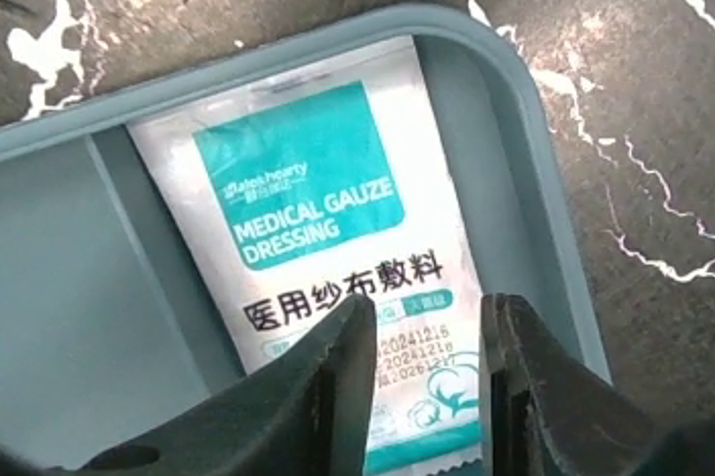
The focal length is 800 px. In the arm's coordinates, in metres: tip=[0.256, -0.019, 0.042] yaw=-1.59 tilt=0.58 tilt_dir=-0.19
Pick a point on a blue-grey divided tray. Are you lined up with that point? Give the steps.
Blue-grey divided tray: at (13, 298)
Spot straight below the gripper: (415, 255)
Gap right in the image: about -0.086 m
Gap up in the image: about -0.008 m
Image right, in the arm's axes = (cos(yaw), sin(yaw)) = (cos(-1.59), sin(-1.59)) = (-0.019, -1.000)
Image up, in the arm's axes = (-sin(yaw), cos(yaw)) = (1.000, -0.019)
Move = gap right * image right + gap up * image up = -0.086 * (-0.019, -1.000) + (-0.008) * (1.000, -0.019) = (-0.006, 0.086) m
Goal = tip + move = (0.256, -0.019) + (-0.006, 0.086) = (0.250, 0.067) m
Distance to move = sqrt((-0.006)^2 + 0.086^2) = 0.086 m
Lined up (within 0.02 m)? 0.086 >= 0.02, so no
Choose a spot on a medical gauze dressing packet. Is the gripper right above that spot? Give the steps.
Medical gauze dressing packet: at (302, 180)
Spot straight below the gripper: (415, 255)
Gap right in the image: about -0.023 m
Gap up in the image: about 0.018 m
Image right, in the arm's axes = (cos(yaw), sin(yaw)) = (cos(-1.59), sin(-1.59)) = (-0.019, -1.000)
Image up, in the arm's axes = (-sin(yaw), cos(yaw)) = (1.000, -0.019)
Move = gap right * image right + gap up * image up = -0.023 * (-0.019, -1.000) + 0.018 * (1.000, -0.019) = (0.018, 0.023) m
Goal = tip + move = (0.256, -0.019) + (0.018, 0.023) = (0.274, 0.004) m
Distance to move = sqrt(0.018^2 + 0.023^2) = 0.029 m
Lined up (within 0.02 m)? 0.029 >= 0.02, so no
